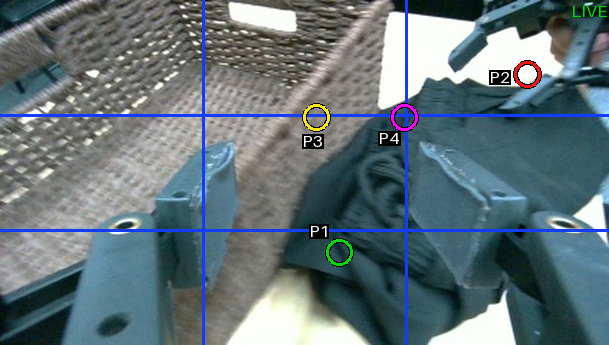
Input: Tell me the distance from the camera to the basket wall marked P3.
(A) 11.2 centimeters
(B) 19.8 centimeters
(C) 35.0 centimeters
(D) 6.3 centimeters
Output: (B)
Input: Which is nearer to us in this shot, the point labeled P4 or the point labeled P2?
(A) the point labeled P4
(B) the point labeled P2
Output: (A)
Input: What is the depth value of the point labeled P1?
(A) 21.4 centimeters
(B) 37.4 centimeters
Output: (A)
